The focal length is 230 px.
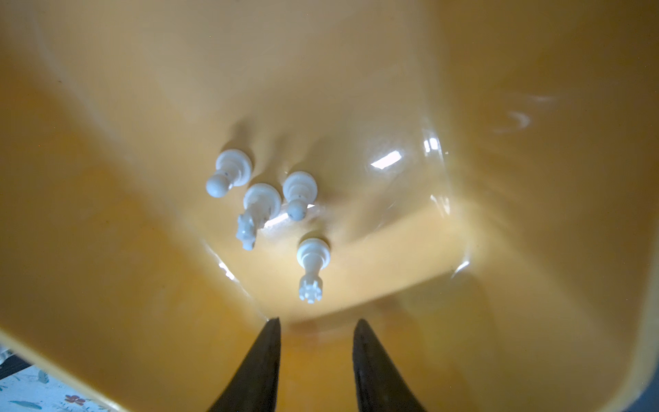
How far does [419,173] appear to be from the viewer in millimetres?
105

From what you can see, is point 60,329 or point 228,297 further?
point 228,297

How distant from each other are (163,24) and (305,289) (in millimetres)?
112

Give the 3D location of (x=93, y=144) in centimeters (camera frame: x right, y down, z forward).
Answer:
(-9.7, -2.3, 9.9)

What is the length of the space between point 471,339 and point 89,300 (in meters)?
0.169

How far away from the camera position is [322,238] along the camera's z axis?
0.405 ft

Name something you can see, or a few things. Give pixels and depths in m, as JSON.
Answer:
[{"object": "yellow tray", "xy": [106, 249], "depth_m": 0.094}]

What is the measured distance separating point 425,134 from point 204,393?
150 mm

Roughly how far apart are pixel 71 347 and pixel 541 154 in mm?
154

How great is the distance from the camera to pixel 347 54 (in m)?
0.086

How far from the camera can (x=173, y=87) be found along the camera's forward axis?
93 millimetres

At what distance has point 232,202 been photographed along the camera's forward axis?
0.115 metres

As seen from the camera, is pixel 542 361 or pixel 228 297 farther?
pixel 228 297

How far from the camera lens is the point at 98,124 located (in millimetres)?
99

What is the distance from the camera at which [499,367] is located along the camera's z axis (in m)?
0.108

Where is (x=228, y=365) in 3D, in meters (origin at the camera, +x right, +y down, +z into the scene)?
(-0.049, 0.083, 0.125)

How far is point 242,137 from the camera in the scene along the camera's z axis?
101mm
